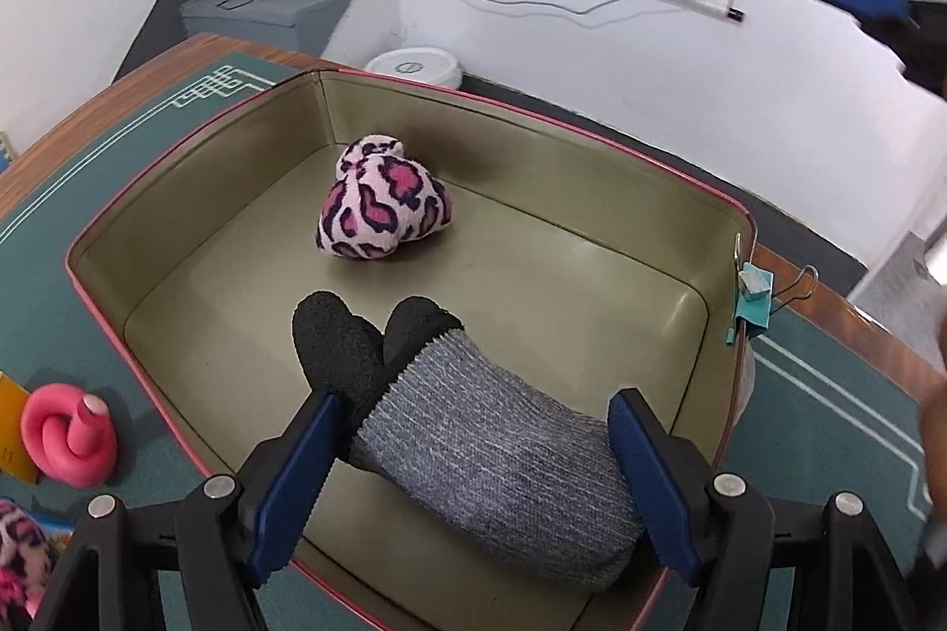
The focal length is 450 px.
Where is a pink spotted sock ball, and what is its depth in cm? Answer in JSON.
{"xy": [382, 212], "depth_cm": 17.5}
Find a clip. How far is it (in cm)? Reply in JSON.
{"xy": [754, 302], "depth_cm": 13.0}
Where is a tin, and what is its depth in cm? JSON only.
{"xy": [194, 176], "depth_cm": 18.6}
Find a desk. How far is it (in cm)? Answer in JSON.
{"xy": [179, 56], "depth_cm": 43.5}
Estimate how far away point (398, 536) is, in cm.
12.8
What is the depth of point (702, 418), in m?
0.126
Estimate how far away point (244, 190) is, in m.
0.215
